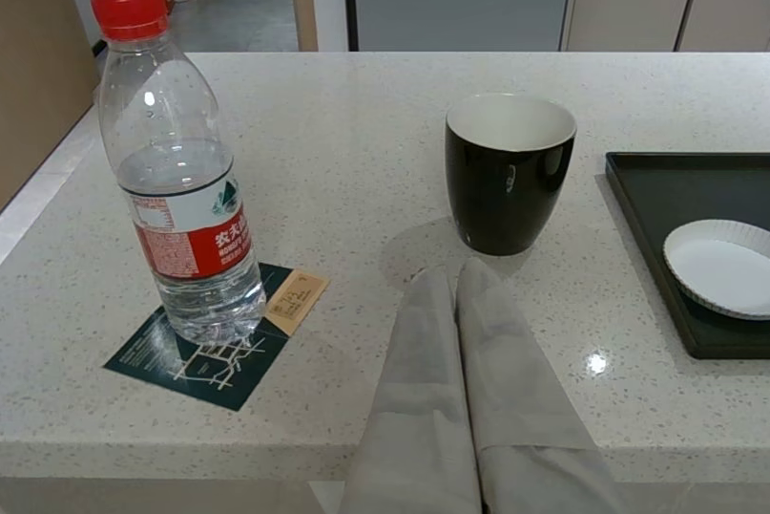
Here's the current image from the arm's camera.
Is the mug narrow enough to grasp if the fingers open to 3 cm?
=> No
As the image shows it, is the bottle left or right of the mug?
=> Left
If a person carried the bottle to the mug, would they be moving it farther from the camera or closer to the camera?
=> Farther
